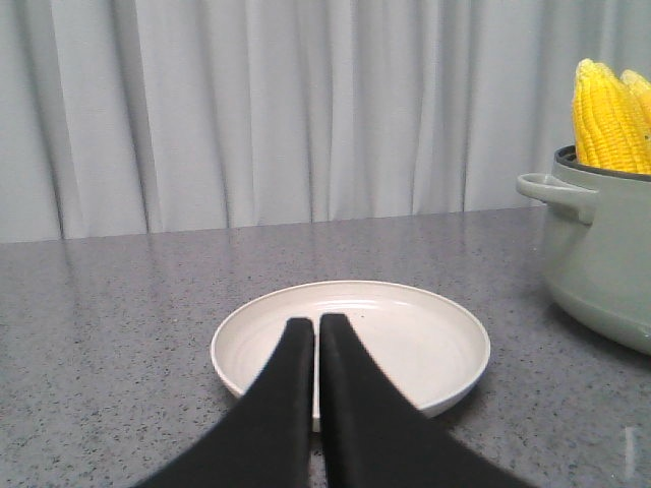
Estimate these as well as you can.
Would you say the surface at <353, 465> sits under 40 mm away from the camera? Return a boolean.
False

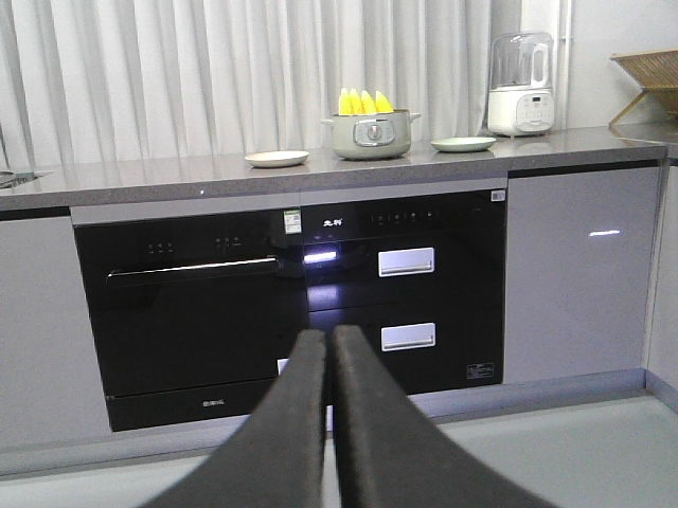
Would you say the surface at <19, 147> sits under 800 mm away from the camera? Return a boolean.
False

